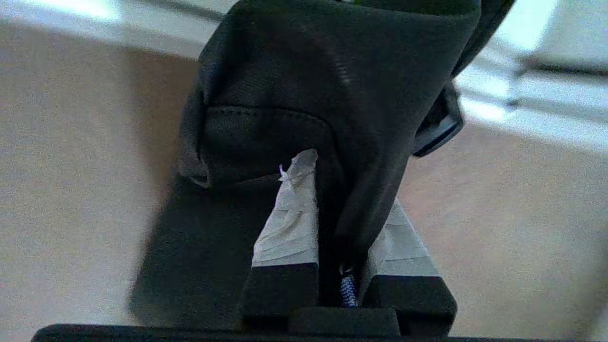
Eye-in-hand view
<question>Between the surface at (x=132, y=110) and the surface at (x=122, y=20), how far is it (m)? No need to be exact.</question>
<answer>0.09 m</answer>
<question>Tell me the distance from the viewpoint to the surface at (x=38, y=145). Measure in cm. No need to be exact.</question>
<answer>26 cm</answer>
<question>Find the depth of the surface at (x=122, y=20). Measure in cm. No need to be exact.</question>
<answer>21 cm</answer>
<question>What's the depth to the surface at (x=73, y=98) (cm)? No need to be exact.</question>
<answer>26 cm</answer>
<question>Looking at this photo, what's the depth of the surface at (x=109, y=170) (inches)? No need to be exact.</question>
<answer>11 in</answer>
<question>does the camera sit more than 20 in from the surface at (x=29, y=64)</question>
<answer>no</answer>
